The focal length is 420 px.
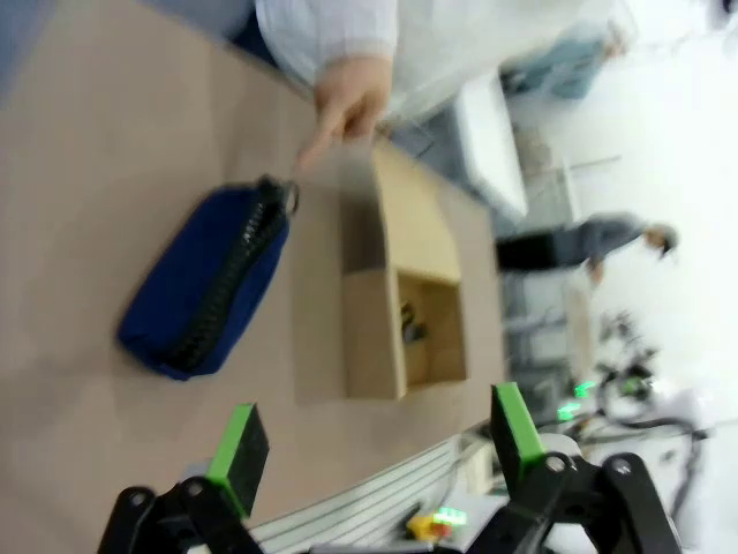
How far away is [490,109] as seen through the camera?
1.46 meters

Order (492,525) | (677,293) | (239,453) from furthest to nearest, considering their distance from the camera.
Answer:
(677,293)
(239,453)
(492,525)

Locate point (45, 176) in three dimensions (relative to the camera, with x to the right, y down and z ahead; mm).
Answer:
(-284, -93, 278)

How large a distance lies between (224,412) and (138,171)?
0.861 feet

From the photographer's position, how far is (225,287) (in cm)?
33.0

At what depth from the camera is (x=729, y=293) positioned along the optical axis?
297.3 centimetres

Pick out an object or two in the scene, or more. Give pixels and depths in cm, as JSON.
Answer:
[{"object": "pouch", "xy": [212, 286], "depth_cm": 31.8}]

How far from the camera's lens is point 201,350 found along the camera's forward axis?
12.18 inches

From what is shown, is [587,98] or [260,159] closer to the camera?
[260,159]

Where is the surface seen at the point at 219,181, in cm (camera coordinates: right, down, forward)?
(-17.1, -11.4, 44.3)

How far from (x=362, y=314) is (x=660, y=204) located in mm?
4195

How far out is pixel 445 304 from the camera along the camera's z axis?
29.90 inches

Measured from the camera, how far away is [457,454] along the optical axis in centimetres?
110.1

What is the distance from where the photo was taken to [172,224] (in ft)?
1.27

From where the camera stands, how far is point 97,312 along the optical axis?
1.026 ft

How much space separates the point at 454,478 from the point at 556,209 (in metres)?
3.47

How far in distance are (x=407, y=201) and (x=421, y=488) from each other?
2.284 ft

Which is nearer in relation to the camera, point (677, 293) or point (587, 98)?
point (677, 293)
